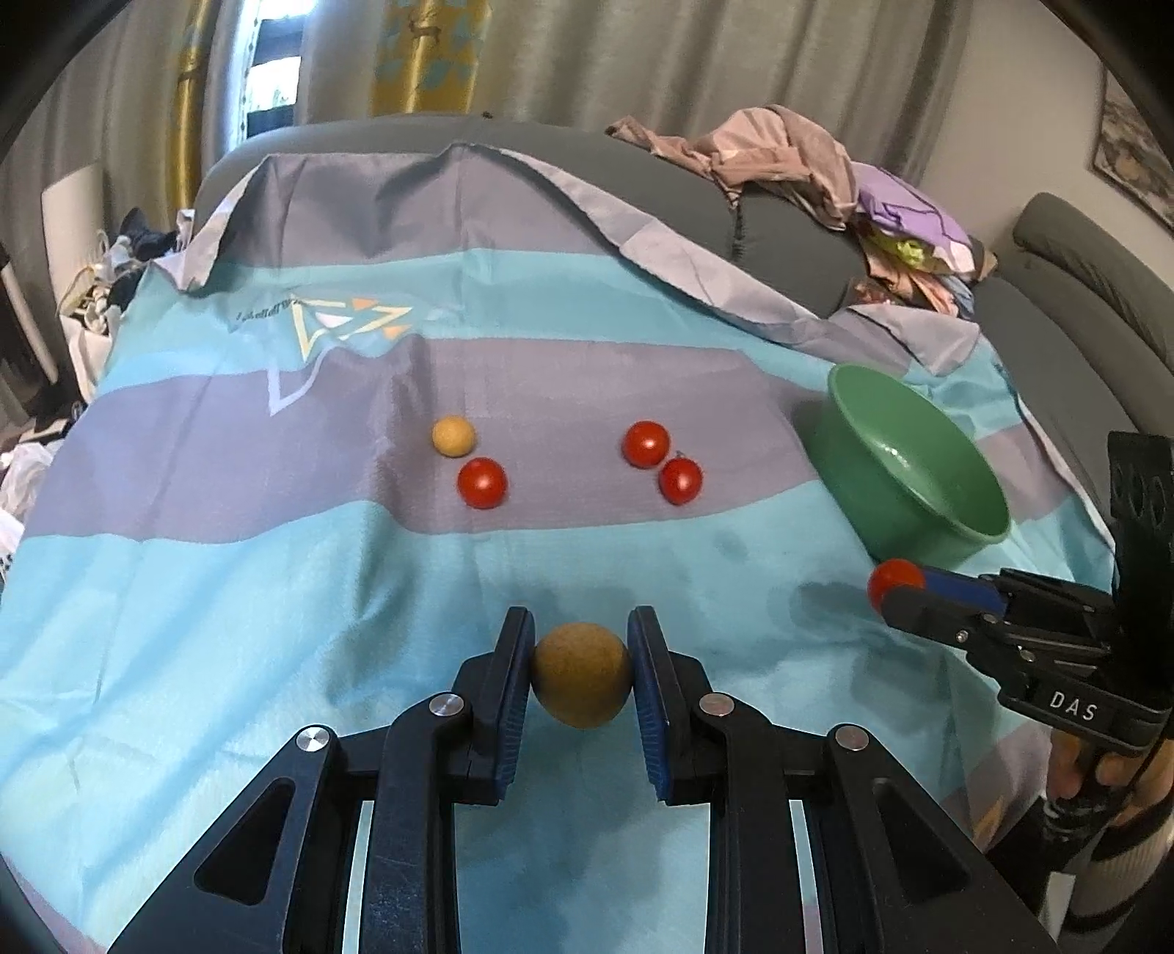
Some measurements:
How far do you reckon the brown fruit at pixel [580, 671] is from the tomato at pixel [646, 442]?
Best guess: 20.6cm.
How wide is the tomato at pixel [646, 442] where the fingers would close on it?
Probably around 3.0cm.
Could you estimate how far the brown fruit at pixel [580, 671] is from the camera?
Close to 9.9cm.
Depth reading at the tomato at pixel [646, 442]?
Its depth is about 28.6cm.
Tell me the distance from the viewpoint to the green bowl at pixel [923, 511].
It's 22.8cm away.
